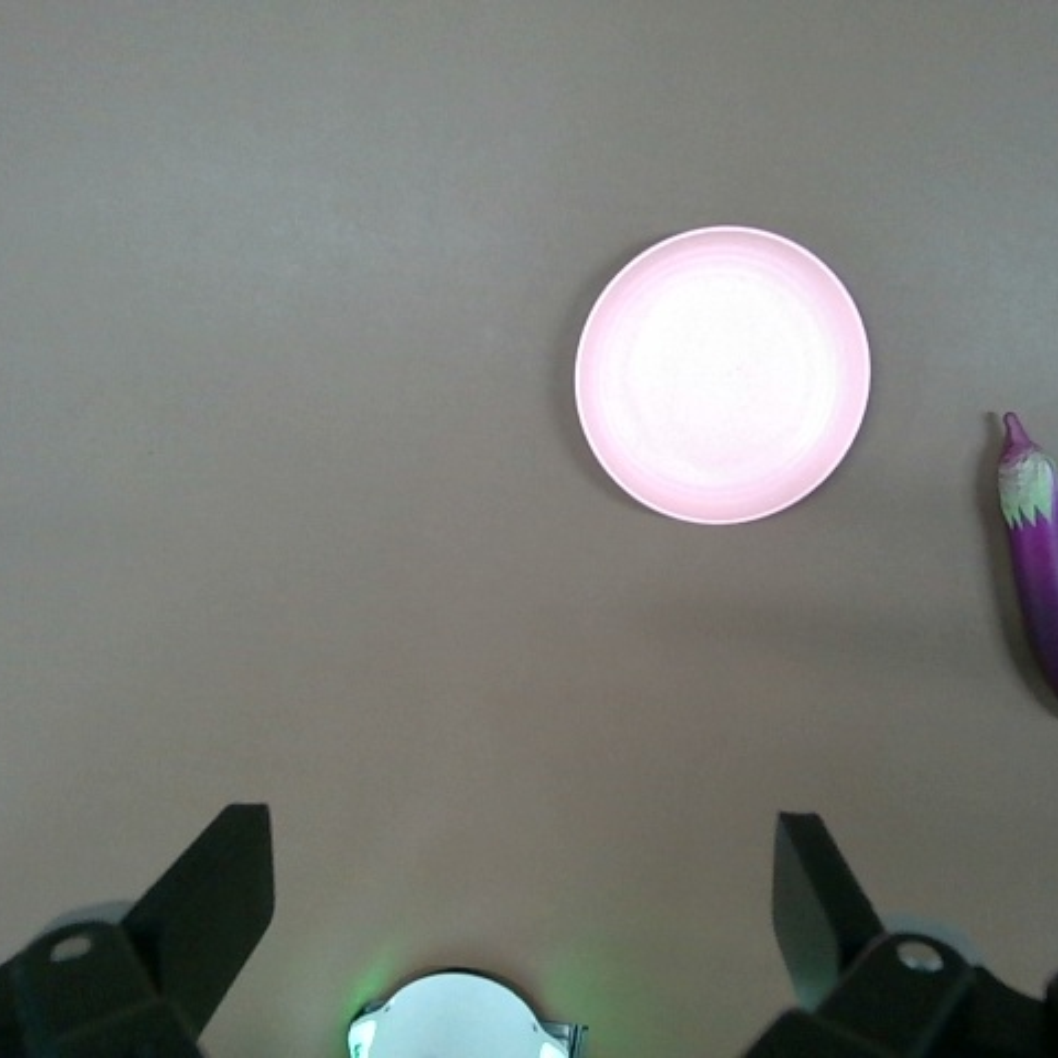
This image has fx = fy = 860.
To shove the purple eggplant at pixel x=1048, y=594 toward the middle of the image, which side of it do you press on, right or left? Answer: right
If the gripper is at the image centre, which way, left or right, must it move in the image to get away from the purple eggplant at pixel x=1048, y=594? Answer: left
